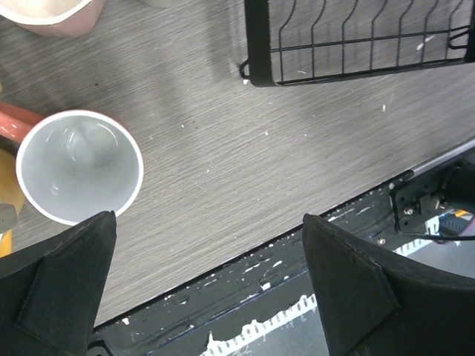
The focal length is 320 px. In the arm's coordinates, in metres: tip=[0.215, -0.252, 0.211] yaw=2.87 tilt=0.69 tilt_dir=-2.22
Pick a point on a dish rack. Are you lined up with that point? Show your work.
Dish rack: pixel (319, 41)
Going straight down, the gripper lands at: (155, 154)
Gap right in the picture ≈ 0.180 m
Gap up in the picture ≈ 0.118 m
Picture right, in the arm's axes = (cos(yaw), sin(yaw)) = (cos(2.87), sin(2.87)) = (-0.963, 0.268)
Picture up, in the arm's axes = (-sin(yaw), cos(yaw)) = (-0.268, -0.963)
Move = gap right × picture right + gap up × picture up = 0.180 × (-0.963, 0.268) + 0.118 × (-0.268, -0.963) = (-0.205, -0.065) m
Target = tip + move = (0.215, -0.252) + (-0.205, -0.065) = (0.010, -0.317) m
Distance to move = √((-0.205)² + (-0.065)²) = 0.215 m
Lined up (within 0.02 m)? 0.215 ≥ 0.02, so no
